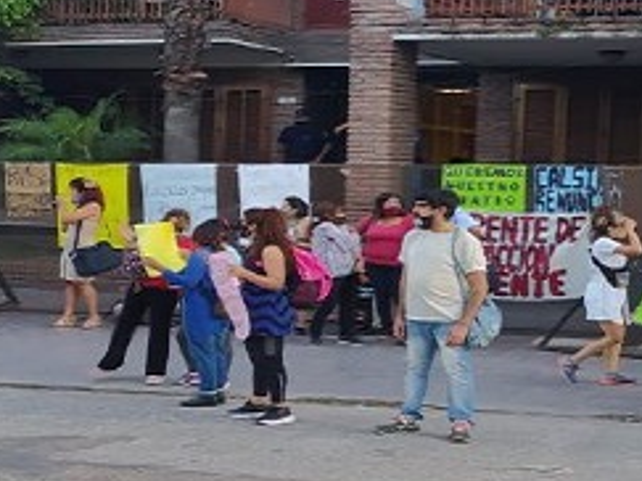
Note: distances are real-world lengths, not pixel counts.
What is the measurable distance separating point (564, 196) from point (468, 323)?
629cm

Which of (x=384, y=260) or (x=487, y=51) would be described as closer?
(x=384, y=260)

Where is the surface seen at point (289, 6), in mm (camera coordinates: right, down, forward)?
(-474, -3538, 22452)

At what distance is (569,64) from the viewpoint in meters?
20.7

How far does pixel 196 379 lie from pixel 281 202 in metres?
4.87

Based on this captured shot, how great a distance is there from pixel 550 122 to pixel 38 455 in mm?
14051

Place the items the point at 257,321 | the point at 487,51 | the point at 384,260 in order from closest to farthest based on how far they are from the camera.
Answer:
the point at 257,321 → the point at 384,260 → the point at 487,51

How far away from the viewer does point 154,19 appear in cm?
2141

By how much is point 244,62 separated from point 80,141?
13.8 ft

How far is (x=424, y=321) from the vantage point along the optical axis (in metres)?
9.50

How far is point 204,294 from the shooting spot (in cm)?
1098

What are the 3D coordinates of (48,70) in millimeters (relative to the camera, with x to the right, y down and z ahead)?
(-4416, -2768, 24211)

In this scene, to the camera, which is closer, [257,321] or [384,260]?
[257,321]

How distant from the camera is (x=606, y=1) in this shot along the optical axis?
55.7 feet

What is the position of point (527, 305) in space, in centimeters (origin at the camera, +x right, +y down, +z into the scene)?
(217, 68, 1550)

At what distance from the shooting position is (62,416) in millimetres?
11076

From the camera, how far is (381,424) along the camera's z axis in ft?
34.1

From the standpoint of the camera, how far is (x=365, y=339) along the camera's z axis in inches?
593

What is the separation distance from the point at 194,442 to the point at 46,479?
1446mm

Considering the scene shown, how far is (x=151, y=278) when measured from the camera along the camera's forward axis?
12.1 metres

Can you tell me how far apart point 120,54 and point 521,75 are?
607cm

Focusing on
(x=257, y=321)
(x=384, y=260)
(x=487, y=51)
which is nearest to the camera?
(x=257, y=321)

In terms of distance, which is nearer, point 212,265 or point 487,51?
point 212,265
